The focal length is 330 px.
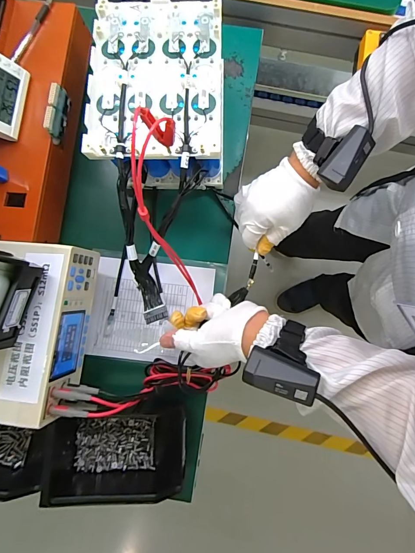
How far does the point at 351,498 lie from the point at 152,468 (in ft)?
5.18

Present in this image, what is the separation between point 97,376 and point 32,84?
18.59 inches

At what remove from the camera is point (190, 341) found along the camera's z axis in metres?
0.41

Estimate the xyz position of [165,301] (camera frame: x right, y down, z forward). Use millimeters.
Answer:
(-66, 32, 554)

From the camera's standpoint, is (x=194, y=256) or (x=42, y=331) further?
(x=194, y=256)

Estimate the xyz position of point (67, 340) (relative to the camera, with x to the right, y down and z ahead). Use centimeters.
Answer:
(-18.3, 7.6, 47.1)

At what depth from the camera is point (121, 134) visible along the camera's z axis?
40.9 cm

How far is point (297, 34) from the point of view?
581 mm

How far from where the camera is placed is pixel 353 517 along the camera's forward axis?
1699 mm

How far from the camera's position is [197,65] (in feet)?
1.32

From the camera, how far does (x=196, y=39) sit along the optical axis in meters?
0.41

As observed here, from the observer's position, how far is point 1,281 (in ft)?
1.36

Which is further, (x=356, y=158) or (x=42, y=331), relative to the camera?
(x=42, y=331)

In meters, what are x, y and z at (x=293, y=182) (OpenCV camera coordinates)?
(0.106, -0.118, 0.384)

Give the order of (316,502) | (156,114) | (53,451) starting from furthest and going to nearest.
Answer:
(316,502), (53,451), (156,114)

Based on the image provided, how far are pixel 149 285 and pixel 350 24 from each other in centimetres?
59.6

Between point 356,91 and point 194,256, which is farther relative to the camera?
point 194,256

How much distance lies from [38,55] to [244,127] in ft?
1.16

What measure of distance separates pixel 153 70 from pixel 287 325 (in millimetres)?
374

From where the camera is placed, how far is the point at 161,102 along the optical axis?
40.5cm

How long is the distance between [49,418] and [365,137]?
49.3 centimetres

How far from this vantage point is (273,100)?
0.89m

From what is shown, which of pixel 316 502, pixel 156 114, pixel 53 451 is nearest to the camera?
pixel 156 114
